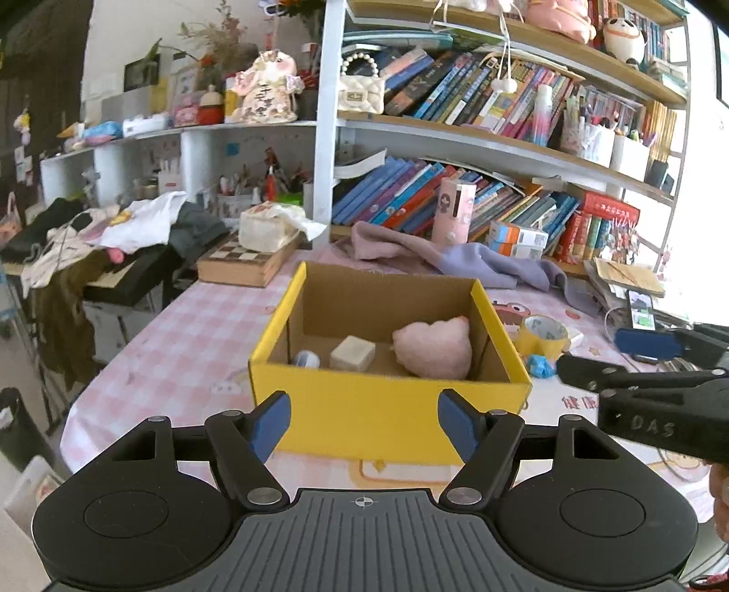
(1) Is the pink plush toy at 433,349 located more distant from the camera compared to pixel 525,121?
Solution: no
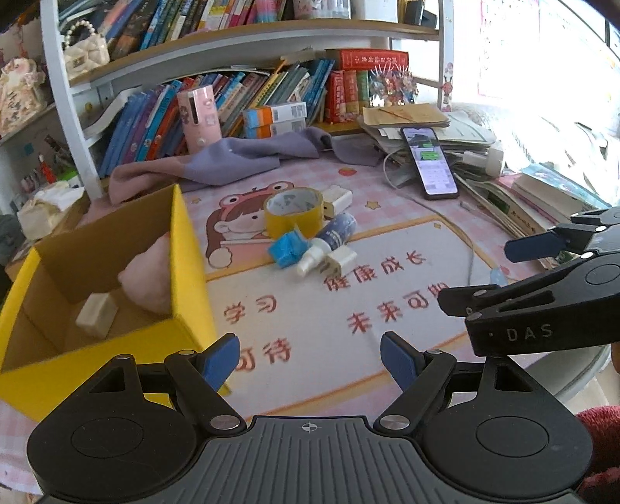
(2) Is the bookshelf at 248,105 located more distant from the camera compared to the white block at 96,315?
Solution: yes
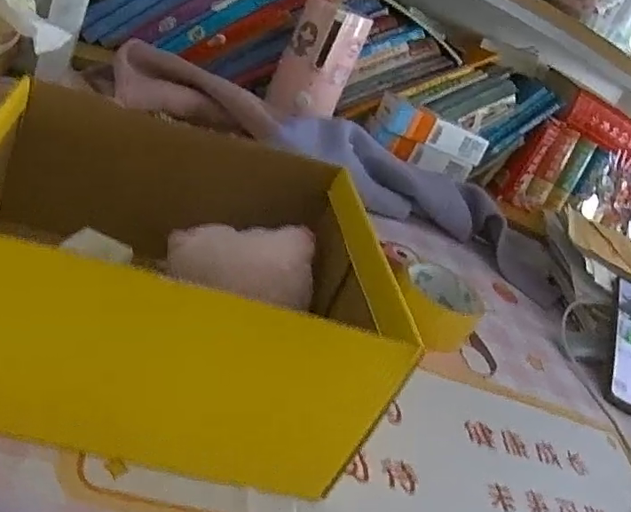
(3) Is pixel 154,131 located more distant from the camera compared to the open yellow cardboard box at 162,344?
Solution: yes
